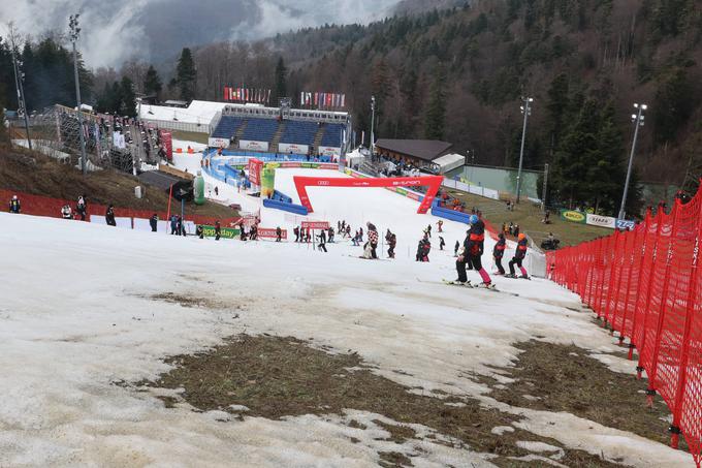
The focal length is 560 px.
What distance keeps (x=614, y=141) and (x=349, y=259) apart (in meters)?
51.7

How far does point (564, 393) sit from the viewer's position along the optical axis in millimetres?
6668

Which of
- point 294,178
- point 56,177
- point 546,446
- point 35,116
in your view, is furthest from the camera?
point 35,116

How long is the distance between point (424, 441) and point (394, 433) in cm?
27

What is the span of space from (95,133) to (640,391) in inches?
1892

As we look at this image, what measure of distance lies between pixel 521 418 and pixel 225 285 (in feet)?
22.0

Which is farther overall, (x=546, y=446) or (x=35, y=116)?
(x=35, y=116)

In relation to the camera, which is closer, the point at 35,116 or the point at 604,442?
the point at 604,442

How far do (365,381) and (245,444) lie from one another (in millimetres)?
2109

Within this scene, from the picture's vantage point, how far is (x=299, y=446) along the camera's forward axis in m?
4.24

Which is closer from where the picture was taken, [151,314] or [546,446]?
[546,446]

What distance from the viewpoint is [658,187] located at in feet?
226

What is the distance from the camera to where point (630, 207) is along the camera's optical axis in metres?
59.4

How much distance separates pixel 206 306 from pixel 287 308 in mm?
1338

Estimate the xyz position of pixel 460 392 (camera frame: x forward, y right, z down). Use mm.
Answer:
(6160, 1217, 1748)

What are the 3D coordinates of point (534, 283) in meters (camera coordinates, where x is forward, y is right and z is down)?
(17.62, 5.80, 1.57)

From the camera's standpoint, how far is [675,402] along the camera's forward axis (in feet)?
18.4

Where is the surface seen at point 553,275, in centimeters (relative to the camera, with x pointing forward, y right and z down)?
(2388, 870, 177)

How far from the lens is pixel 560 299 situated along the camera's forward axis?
1454cm

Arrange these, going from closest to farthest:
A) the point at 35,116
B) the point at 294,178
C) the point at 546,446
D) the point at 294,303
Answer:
the point at 546,446 < the point at 294,303 < the point at 294,178 < the point at 35,116

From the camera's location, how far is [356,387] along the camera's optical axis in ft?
19.1

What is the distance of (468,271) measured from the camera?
18.8m

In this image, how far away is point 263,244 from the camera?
2388cm
